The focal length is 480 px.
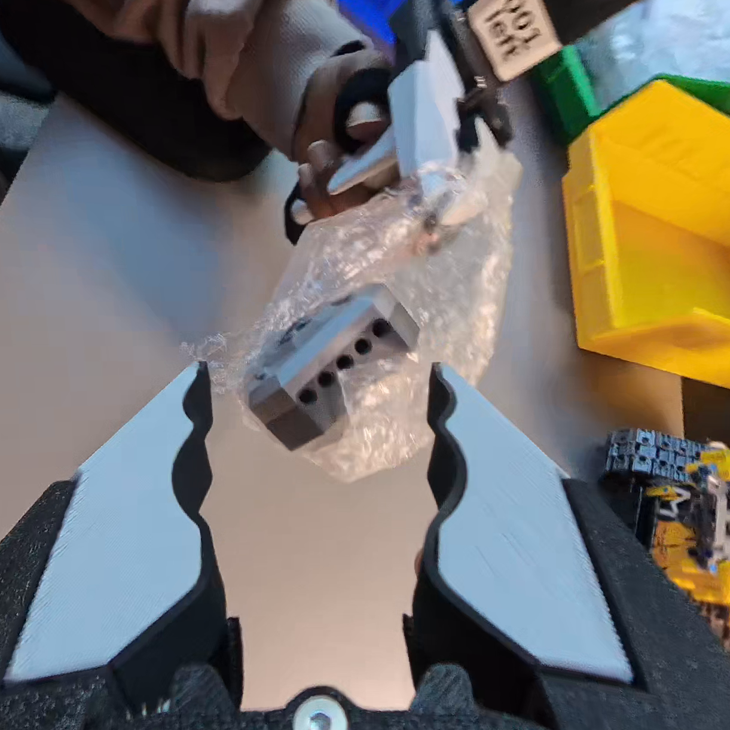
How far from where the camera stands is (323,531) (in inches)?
11.47

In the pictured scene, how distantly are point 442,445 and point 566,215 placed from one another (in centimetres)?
45.8

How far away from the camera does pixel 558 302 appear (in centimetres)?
46.3

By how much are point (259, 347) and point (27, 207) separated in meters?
0.235

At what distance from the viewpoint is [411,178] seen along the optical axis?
0.547 feet

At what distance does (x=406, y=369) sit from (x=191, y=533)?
7.9 centimetres

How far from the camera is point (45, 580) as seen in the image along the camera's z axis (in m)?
0.064

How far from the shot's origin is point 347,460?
5.58 inches

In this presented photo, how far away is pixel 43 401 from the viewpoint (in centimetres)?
24.6

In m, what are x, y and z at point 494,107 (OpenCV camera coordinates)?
(0.060, -0.120, 0.252)

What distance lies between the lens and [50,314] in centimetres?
26.3

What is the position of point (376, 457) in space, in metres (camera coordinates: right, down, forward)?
(0.003, 0.028, 0.140)

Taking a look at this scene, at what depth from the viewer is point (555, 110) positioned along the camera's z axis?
519mm

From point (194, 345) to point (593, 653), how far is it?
0.274 m

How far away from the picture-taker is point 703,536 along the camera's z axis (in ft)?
0.961

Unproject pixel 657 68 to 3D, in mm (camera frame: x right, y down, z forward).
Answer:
(286, -287, 539)

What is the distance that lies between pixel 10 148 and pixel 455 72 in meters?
0.356
